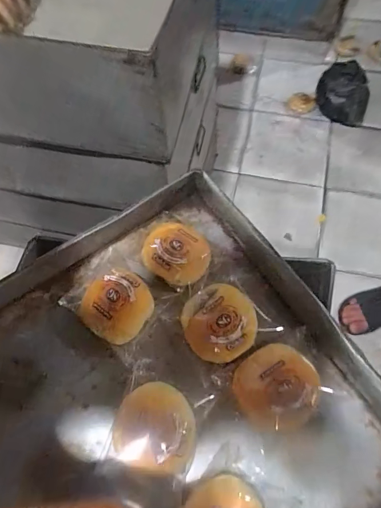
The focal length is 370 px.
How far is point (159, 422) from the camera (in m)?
0.41
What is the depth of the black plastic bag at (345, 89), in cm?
132.2
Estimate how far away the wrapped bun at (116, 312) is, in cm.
47.8
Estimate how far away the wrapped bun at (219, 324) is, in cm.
46.4
